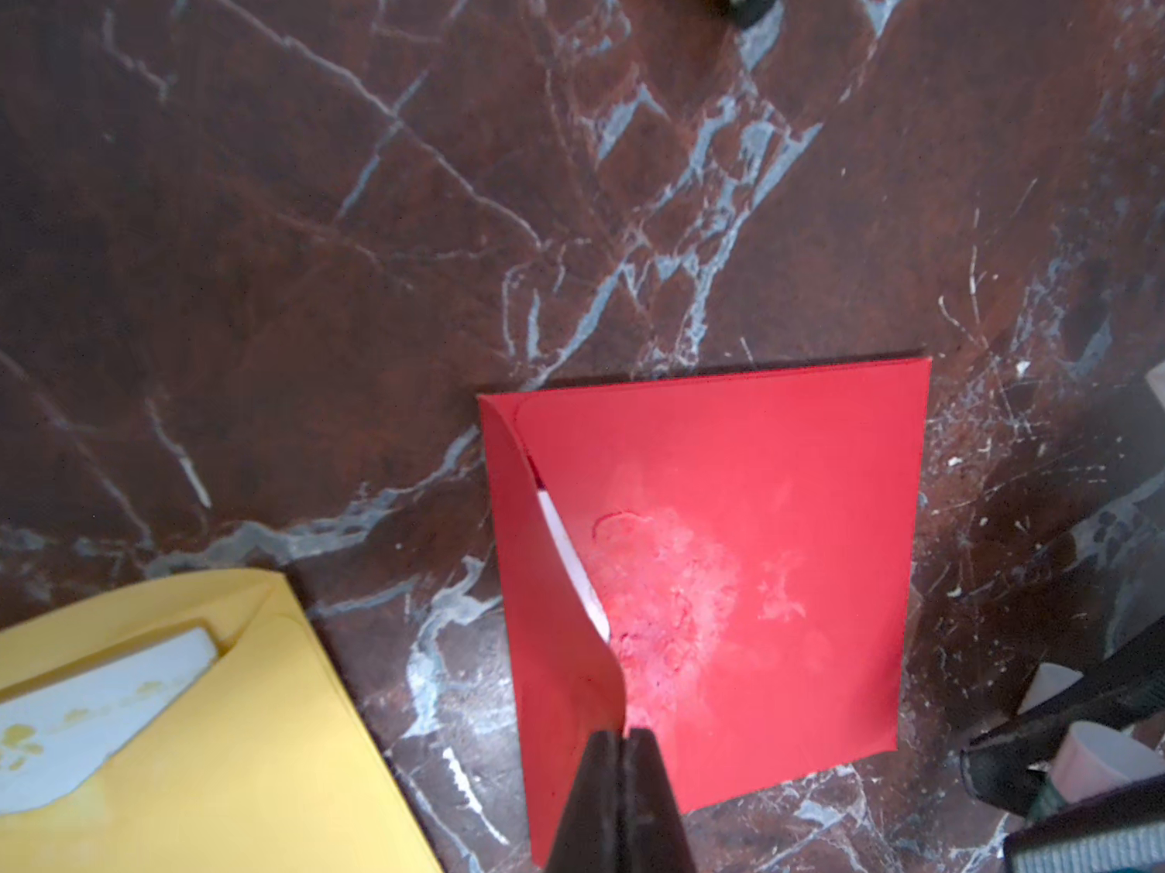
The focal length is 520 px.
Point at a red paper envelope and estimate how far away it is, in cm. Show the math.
Location: (736, 488)
Edge pixels: (704, 377), (741, 795)
Apparent size = √((741 - 704)² + (795 - 377)²) = 420 px
Actual size ≈ 10.8 cm
Distance from the camera = focal length · actual size / apparent size = 520 · 10.8 / 420 = 13.4 cm
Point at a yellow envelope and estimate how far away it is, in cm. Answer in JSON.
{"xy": [245, 820], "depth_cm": 11.1}
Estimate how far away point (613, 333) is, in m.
0.11
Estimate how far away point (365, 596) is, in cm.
11.0
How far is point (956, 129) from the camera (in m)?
0.12
